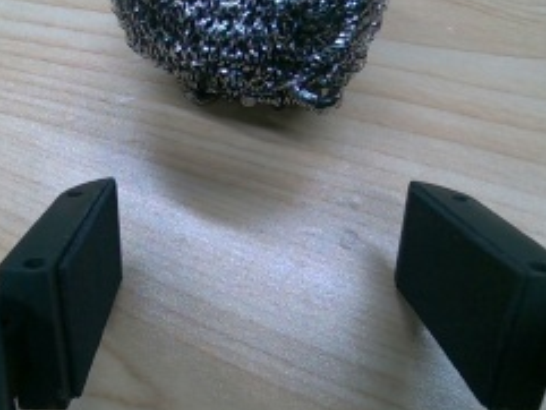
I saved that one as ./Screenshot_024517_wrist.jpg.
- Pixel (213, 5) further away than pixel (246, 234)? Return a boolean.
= False
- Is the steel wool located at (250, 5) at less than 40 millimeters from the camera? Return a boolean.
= False
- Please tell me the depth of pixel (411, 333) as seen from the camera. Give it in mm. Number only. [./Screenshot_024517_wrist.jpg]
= 106
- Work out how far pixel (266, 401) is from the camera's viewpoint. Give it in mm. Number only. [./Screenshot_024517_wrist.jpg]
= 96
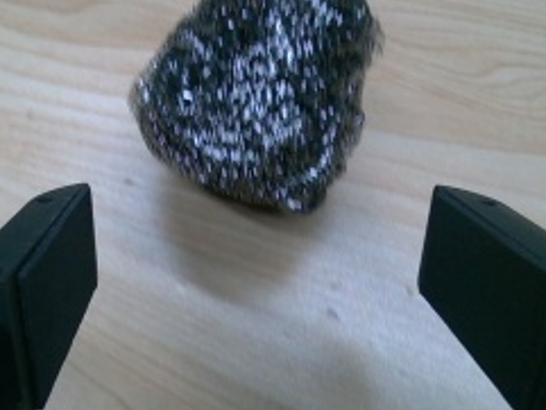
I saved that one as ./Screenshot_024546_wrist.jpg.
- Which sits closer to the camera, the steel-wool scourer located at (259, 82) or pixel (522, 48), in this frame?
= steel-wool scourer located at (259, 82)
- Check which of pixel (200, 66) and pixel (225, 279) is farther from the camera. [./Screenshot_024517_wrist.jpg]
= pixel (225, 279)
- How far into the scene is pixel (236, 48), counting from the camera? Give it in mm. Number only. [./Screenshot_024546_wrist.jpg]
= 112
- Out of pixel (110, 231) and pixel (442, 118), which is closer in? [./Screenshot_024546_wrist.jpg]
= pixel (110, 231)
